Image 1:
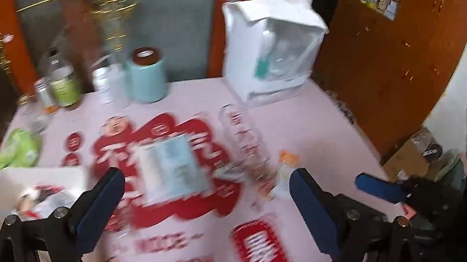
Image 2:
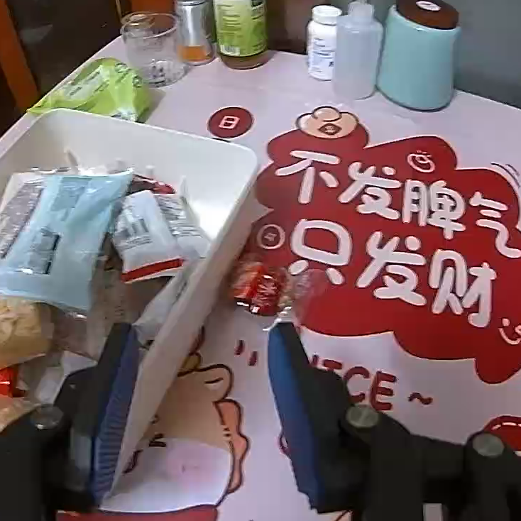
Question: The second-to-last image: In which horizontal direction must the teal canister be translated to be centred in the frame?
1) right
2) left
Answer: 1

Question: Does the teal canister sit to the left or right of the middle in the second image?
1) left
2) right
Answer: 2

